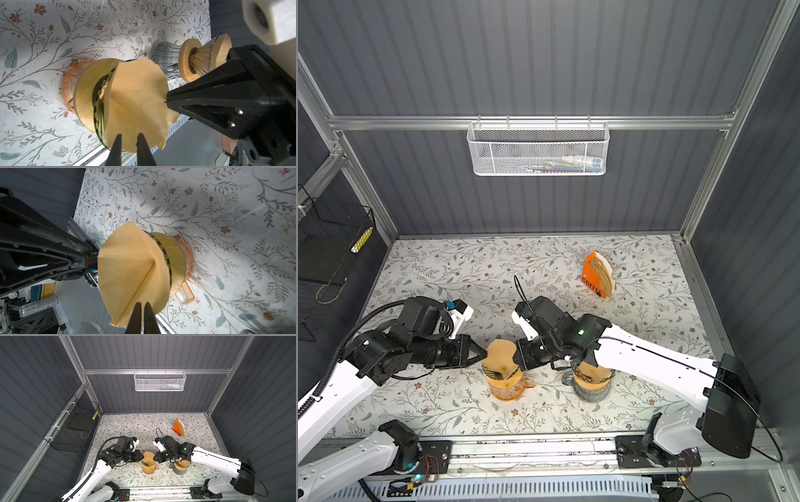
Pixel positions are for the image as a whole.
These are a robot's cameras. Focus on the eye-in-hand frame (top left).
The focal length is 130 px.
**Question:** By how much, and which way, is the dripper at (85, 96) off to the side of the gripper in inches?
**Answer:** Left 2.1 in.

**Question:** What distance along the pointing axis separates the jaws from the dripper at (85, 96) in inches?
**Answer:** 2.7 in.

